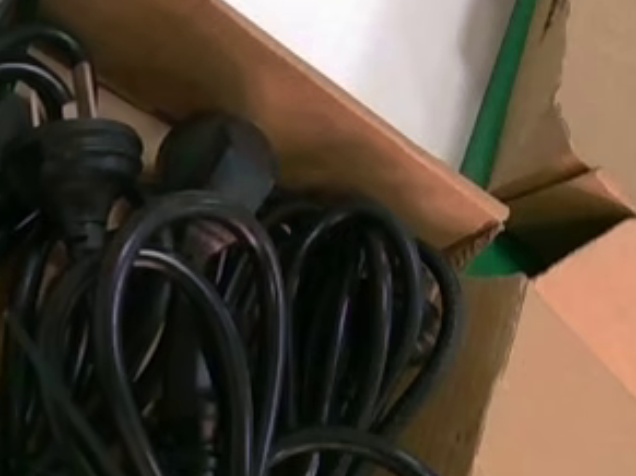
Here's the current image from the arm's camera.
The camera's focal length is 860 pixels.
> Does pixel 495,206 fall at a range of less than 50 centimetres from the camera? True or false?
true
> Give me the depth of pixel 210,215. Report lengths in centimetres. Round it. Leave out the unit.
19
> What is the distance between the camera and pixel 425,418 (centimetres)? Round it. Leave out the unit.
30
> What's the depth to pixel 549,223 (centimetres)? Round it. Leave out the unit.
36
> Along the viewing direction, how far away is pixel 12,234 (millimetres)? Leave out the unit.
228
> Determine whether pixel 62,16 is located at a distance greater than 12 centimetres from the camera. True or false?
true
